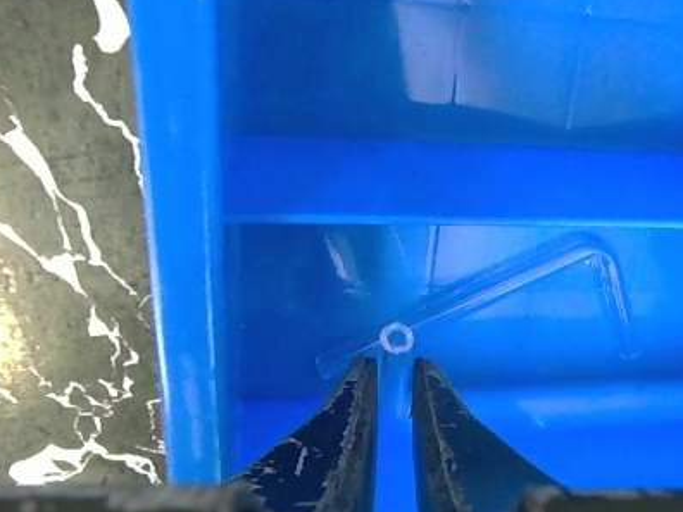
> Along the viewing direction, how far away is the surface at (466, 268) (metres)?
0.200
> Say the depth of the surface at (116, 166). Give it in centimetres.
18.2
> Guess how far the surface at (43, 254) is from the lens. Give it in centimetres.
19.0
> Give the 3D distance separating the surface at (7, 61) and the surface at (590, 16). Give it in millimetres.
146
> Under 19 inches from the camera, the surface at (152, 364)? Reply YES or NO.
YES
